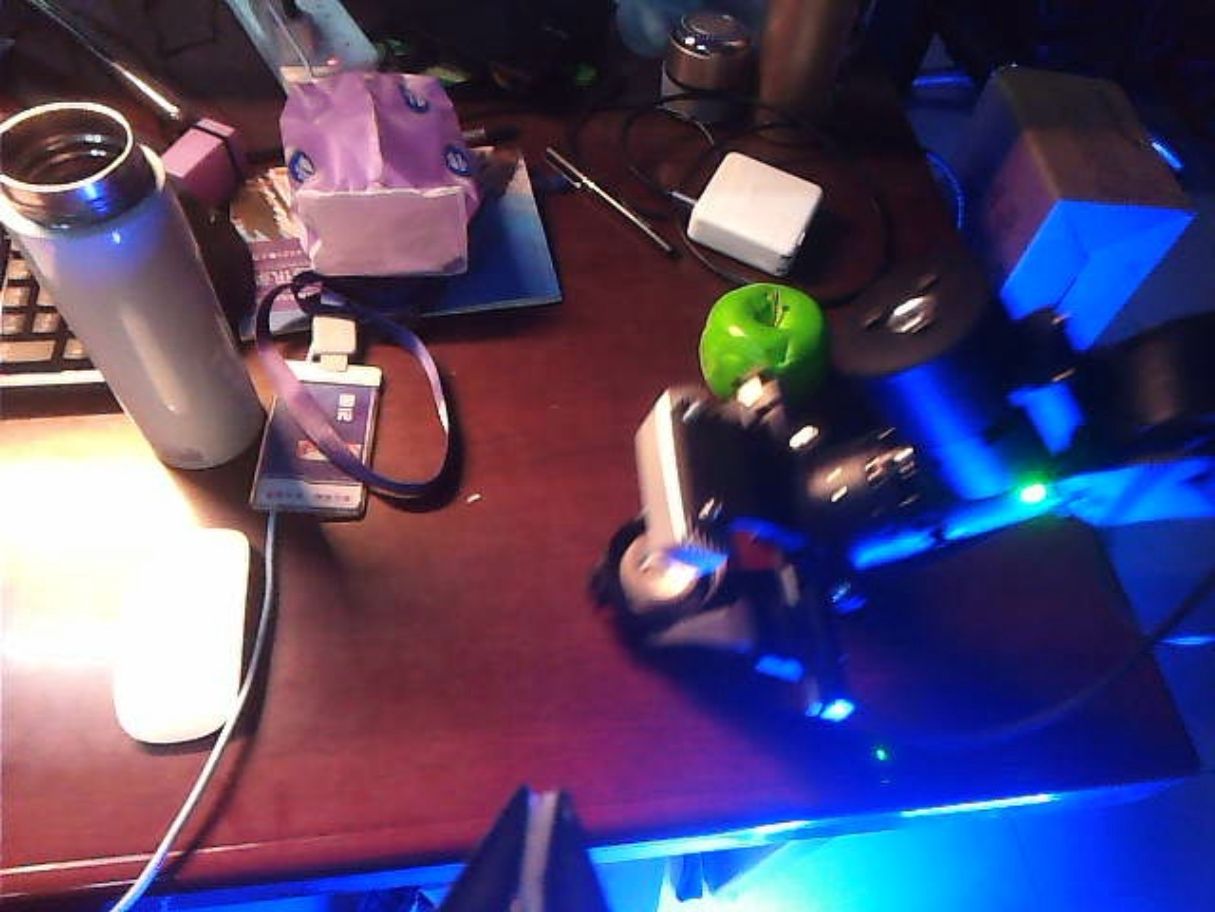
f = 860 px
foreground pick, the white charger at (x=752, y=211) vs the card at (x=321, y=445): the card
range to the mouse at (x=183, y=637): 43.6cm
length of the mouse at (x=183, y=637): 11.3cm
